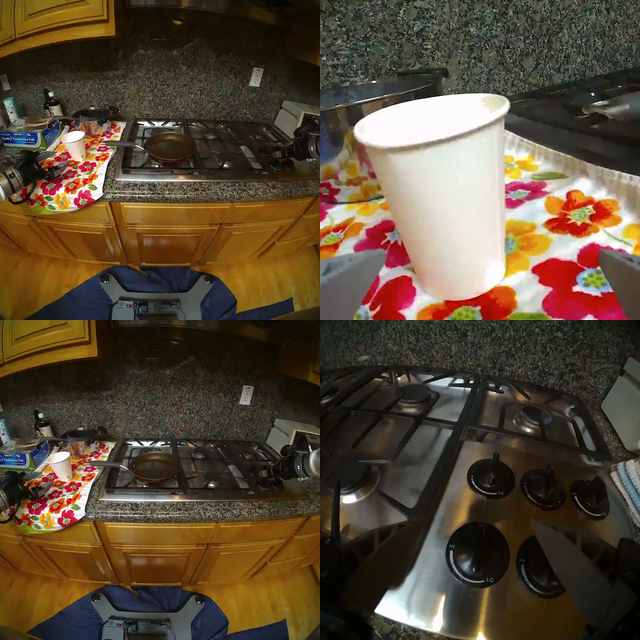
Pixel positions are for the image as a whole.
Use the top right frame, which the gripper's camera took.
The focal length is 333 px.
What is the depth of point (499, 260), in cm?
20.0
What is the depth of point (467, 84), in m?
0.65
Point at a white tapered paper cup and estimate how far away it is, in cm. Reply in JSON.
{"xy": [440, 193], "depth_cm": 15.7}
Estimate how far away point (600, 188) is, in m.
0.29
